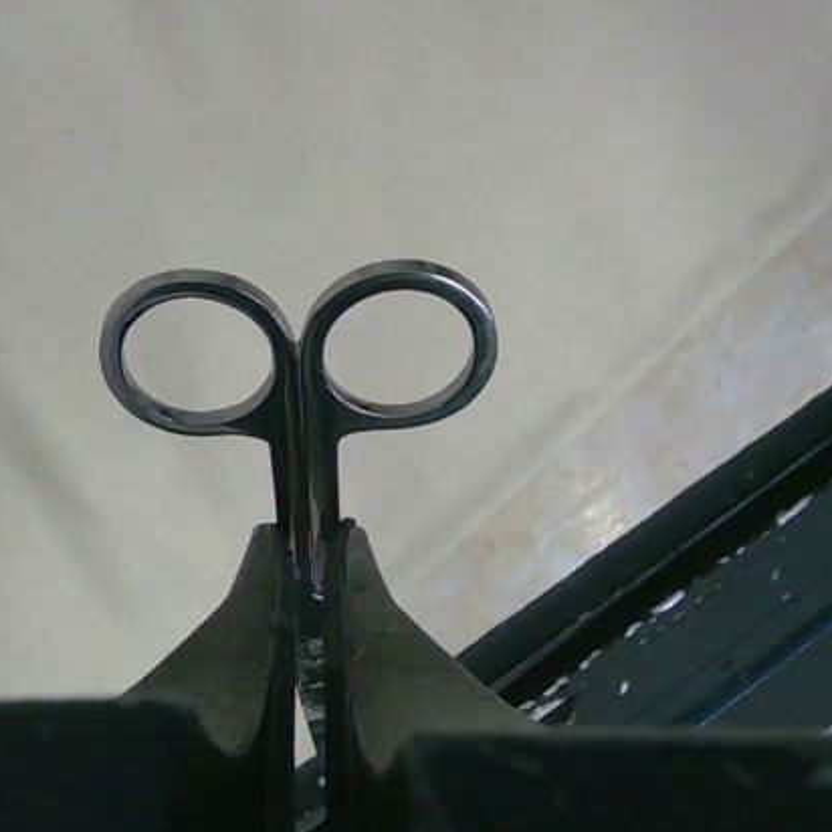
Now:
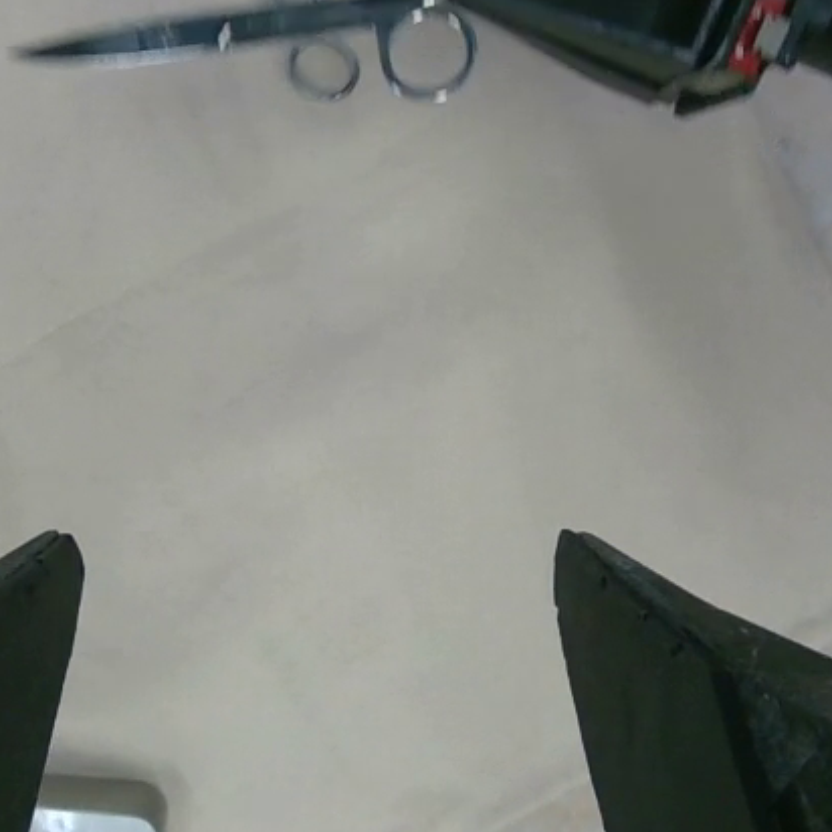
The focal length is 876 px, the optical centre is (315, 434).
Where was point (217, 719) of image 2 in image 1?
out of view
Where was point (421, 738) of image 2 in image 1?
hidden
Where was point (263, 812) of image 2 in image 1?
[78, 661]
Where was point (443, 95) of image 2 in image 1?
out of view
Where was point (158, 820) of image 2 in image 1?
out of view
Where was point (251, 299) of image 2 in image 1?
out of view
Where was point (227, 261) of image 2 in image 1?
out of view
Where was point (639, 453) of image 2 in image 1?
out of view
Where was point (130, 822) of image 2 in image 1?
out of view
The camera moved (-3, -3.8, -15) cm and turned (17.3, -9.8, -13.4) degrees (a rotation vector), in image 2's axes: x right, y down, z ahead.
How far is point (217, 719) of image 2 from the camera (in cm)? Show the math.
In image 1: out of view, so can't triangulate
Depth: about 40.0 cm
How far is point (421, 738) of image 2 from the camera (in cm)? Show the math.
In image 1: hidden, so can't triangulate
Depth: about 41.0 cm
